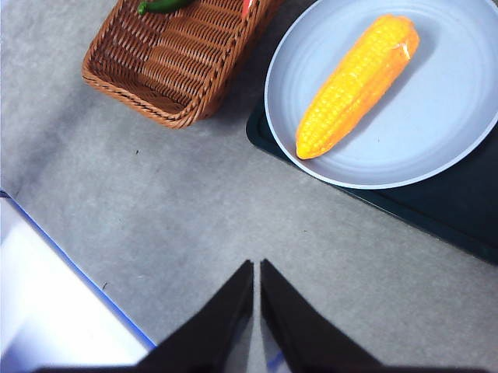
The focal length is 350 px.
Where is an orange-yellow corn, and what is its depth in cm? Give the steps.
Position in the image: (355, 81)
Endpoints: (333, 71), (374, 105)
Apparent size = √((374 - 333)² + (105 - 71)²) = 53 px
Real size ≈ 4.4 cm
Distance = focal length × real size / apparent size = 350 × 4.4 / 53 = 29.1 cm
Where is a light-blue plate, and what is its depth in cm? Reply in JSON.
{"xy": [436, 116], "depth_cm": 28.9}
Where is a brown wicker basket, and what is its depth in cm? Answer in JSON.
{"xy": [183, 58], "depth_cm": 41.4}
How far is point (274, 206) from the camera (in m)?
0.331
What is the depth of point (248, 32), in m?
0.328
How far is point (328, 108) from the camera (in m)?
0.287
